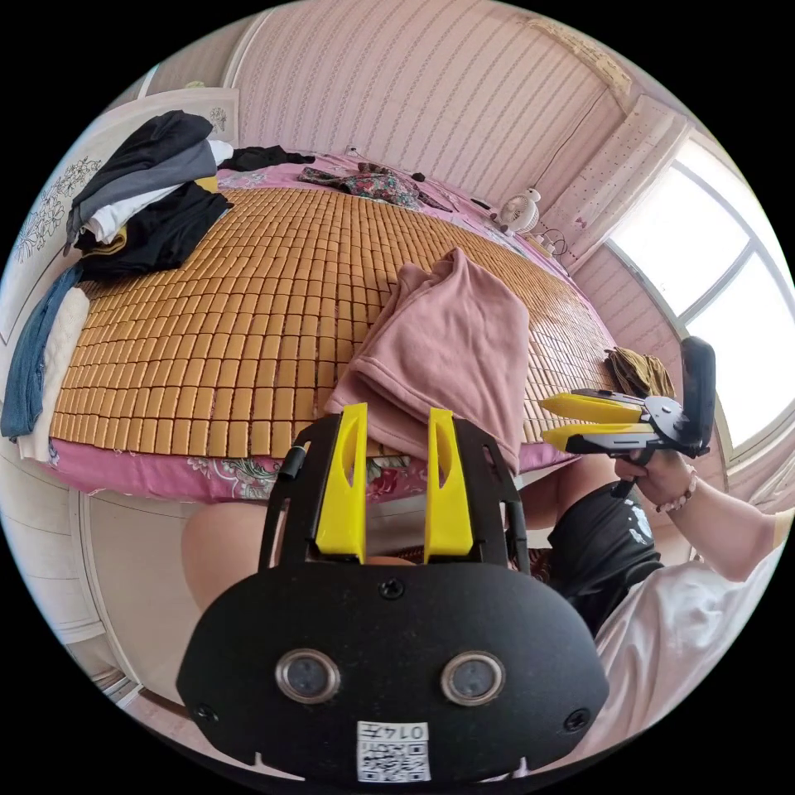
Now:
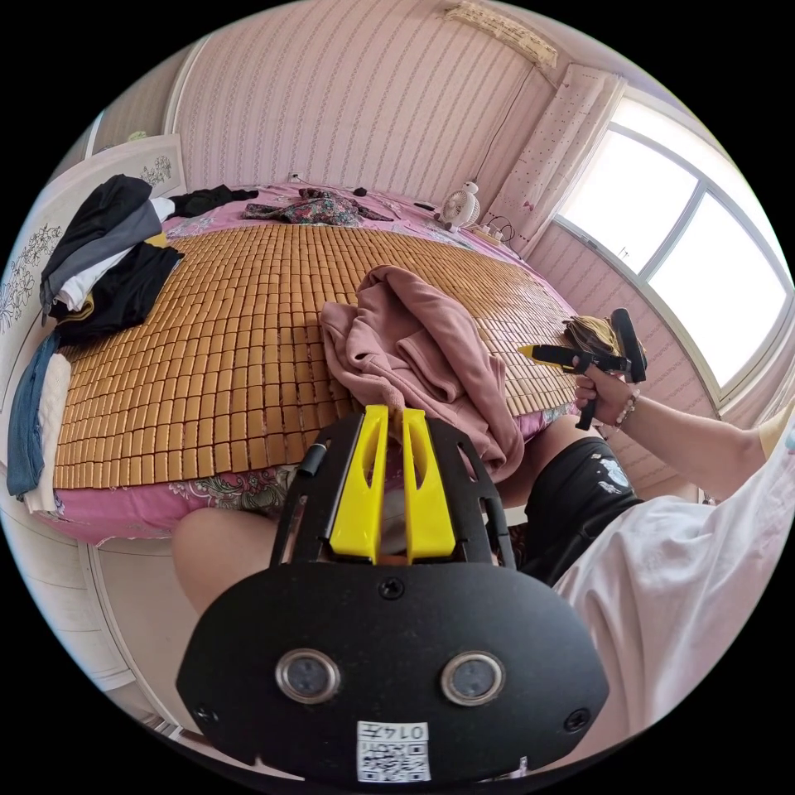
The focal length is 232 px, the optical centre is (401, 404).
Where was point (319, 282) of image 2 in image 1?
[380, 259]
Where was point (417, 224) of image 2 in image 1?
[475, 221]
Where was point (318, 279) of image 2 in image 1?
[379, 256]
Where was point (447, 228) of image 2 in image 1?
[503, 230]
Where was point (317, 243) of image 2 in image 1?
[378, 219]
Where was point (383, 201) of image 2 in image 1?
[441, 190]
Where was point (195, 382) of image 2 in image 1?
[235, 343]
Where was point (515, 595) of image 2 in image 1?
on the gripper
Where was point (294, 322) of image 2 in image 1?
[354, 297]
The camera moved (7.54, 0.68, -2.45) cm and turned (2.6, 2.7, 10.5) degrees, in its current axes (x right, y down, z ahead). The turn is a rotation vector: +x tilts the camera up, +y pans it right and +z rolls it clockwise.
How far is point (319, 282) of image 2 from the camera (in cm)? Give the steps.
Match in image 1: (380, 259)
Lens distortion: too large to triangulate
Estimated depth ≈ 49.3 cm
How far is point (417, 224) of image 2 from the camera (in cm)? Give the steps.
Match in image 1: (475, 221)
Lens distortion: too large to triangulate
Estimated depth ≈ 103.4 cm
